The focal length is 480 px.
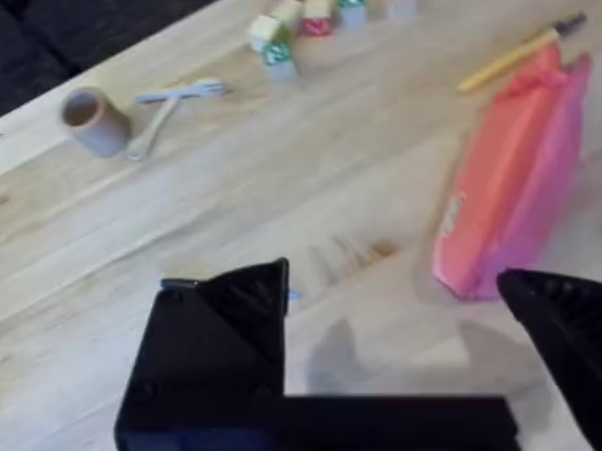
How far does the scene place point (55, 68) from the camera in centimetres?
177.5

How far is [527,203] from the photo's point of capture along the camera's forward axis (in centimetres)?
35.7

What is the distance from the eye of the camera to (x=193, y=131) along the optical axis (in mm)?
522

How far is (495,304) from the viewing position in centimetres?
41.3

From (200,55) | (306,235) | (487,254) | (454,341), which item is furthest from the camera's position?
(200,55)

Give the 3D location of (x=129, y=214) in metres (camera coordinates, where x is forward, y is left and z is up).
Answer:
(0.509, 0.185, 0.012)

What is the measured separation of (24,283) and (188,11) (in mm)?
1523

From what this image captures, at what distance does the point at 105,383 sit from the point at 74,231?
0.551 feet

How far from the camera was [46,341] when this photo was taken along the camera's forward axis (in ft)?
1.600

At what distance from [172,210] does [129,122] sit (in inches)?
4.91

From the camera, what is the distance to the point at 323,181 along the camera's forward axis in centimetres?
47.5

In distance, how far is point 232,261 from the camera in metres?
0.470

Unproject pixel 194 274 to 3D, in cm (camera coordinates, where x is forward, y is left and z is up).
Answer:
(47.5, 10.6, -4.9)

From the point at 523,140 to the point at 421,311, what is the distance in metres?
0.163

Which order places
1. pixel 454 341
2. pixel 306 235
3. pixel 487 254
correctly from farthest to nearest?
pixel 306 235 → pixel 454 341 → pixel 487 254

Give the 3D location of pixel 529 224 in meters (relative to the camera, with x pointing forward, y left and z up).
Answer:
(0.372, -0.175, 0.000)

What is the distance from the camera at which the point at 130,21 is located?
5.929ft

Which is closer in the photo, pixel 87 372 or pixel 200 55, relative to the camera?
pixel 87 372

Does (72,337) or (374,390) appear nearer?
(374,390)

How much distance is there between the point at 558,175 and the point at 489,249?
77mm

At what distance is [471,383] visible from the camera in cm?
40.0

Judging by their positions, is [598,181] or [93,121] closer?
[598,181]

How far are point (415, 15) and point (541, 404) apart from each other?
1.285 ft
